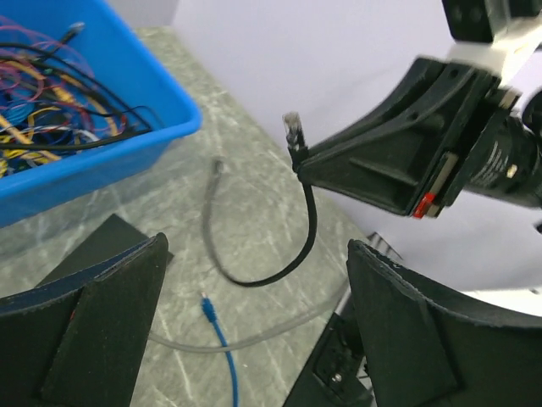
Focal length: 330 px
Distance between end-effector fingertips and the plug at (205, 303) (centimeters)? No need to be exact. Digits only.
34
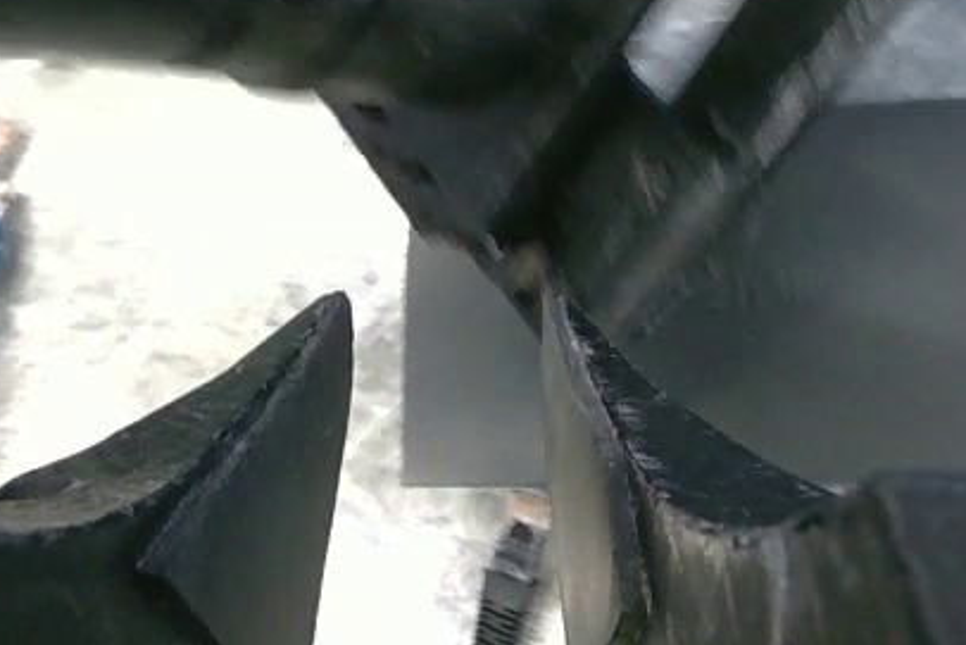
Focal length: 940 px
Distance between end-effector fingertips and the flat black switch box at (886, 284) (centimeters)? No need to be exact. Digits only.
14
